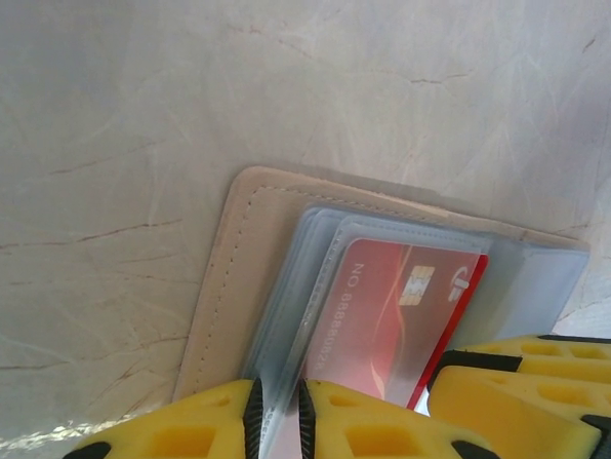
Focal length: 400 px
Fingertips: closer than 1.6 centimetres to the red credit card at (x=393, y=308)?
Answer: no
